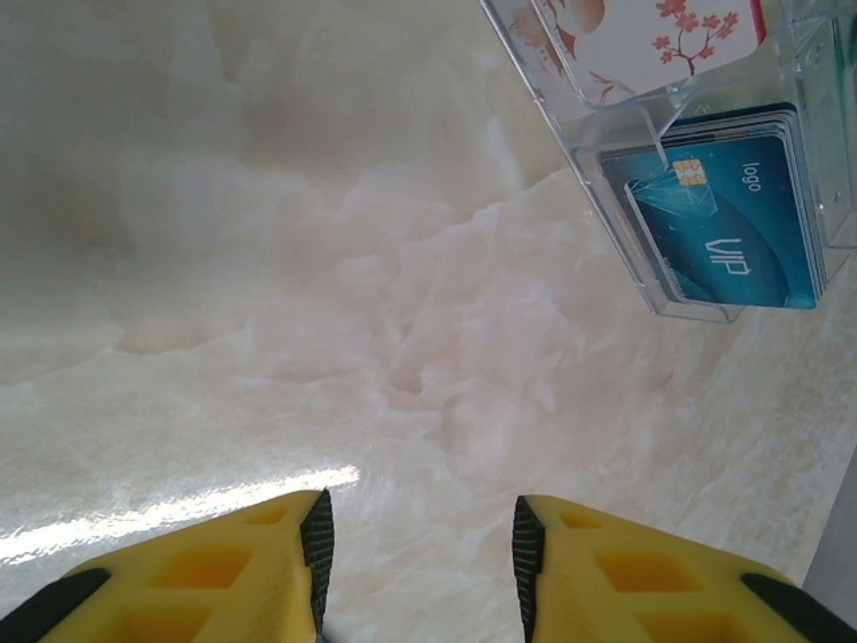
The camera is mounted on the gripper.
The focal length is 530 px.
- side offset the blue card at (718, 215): 10.1 centimeters to the right
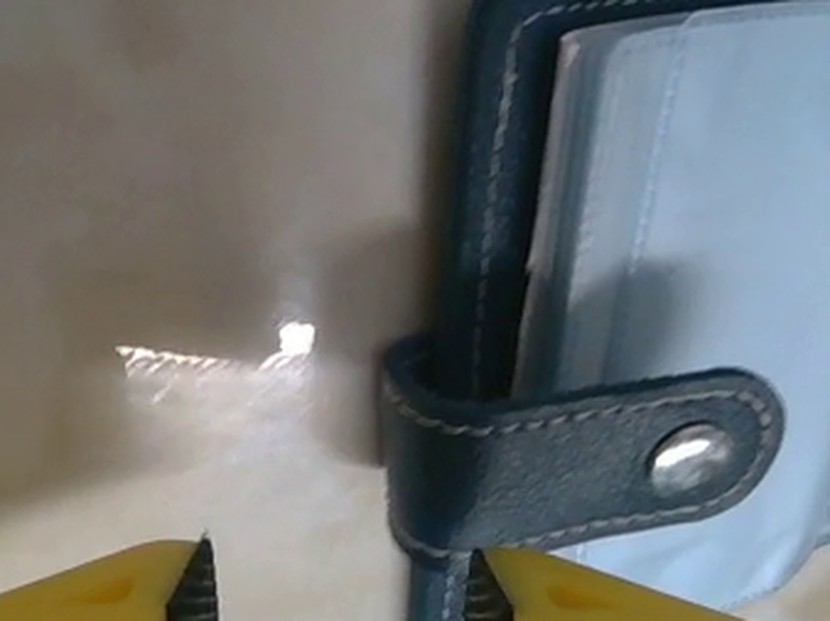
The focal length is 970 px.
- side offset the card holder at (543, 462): 2.1 centimeters to the right
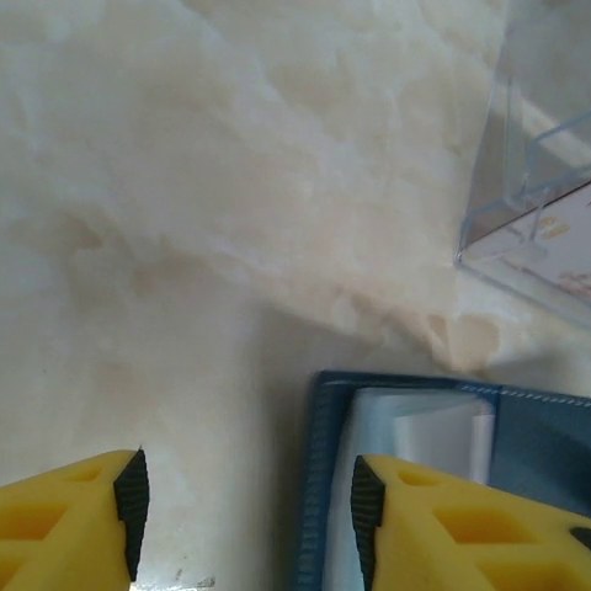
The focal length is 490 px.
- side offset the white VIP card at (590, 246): 12.5 centimeters to the right
